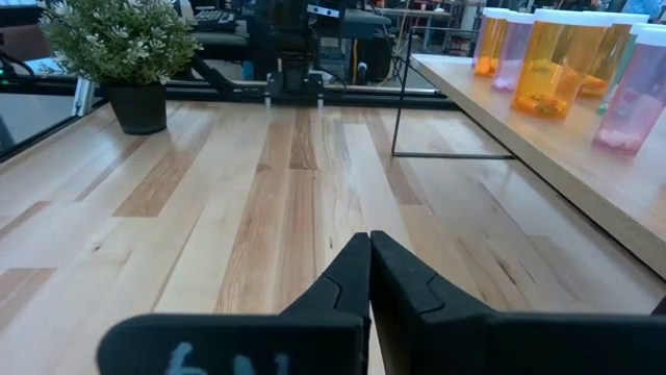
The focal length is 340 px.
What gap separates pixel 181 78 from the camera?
0.753m

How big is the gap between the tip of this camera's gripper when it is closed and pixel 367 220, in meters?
0.267

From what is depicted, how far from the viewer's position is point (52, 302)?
0.246 metres

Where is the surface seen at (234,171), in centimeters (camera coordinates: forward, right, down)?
(46.2, -14.5, -2.5)

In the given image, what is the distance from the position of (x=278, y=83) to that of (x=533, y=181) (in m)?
0.540

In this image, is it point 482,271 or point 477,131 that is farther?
point 477,131

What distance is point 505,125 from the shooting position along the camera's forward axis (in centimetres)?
22.1

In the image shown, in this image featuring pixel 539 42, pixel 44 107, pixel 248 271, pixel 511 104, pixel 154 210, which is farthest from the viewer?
pixel 44 107

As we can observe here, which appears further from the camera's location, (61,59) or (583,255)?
(61,59)

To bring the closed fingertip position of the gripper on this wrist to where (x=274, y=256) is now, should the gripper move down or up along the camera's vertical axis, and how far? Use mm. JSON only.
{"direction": "down", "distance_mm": 42}

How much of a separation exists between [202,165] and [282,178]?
11.9cm

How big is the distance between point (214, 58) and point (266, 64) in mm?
168

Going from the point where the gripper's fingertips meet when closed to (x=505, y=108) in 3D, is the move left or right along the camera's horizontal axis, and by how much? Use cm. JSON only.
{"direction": "right", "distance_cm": 11.4}

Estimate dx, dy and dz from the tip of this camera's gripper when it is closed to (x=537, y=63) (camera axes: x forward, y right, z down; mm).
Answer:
(125, 127, -107)

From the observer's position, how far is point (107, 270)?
275 millimetres

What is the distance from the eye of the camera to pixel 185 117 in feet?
2.079

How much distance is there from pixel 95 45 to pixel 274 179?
28.5 centimetres

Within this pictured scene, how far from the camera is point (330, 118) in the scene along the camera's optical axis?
67.8 centimetres

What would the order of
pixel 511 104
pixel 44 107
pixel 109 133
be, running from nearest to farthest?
pixel 511 104
pixel 109 133
pixel 44 107

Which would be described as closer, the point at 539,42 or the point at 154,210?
the point at 539,42

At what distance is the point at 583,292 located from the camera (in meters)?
0.285

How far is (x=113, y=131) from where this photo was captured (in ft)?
1.814

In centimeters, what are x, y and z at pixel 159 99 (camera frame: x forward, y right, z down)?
(53.4, -28.8, -14.4)

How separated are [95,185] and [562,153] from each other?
18.73 inches

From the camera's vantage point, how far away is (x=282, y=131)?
0.600 meters

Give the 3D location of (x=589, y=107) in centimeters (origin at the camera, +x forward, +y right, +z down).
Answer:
(27.1, 20.1, -6.6)

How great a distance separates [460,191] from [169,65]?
452 mm
